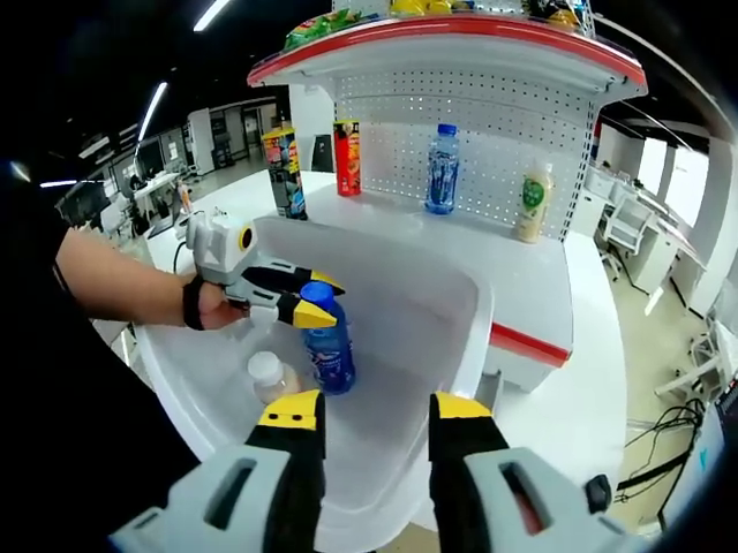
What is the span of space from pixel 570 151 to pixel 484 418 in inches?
22.36

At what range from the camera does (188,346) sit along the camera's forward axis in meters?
0.297

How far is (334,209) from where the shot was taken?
569 millimetres

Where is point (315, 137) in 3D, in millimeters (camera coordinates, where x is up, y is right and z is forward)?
(1910, -882, 2858)

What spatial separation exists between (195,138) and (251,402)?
24.417 feet

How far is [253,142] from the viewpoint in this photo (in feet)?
18.128

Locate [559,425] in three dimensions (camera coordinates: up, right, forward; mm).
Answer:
(-265, 320, 280)

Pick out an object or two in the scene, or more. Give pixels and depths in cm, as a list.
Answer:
- blue-capped bottle (328, 347): 30.0 cm

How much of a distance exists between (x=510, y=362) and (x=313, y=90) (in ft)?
11.614

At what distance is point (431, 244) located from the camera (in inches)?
17.04

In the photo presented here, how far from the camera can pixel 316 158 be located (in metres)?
2.857

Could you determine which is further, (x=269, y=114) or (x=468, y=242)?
(x=269, y=114)

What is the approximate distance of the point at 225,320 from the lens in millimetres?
278

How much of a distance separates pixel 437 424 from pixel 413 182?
2.091 ft

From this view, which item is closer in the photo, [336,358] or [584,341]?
[336,358]

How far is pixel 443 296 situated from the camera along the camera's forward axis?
286 mm

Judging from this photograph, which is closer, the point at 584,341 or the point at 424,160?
the point at 584,341

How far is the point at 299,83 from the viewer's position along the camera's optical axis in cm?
45.9
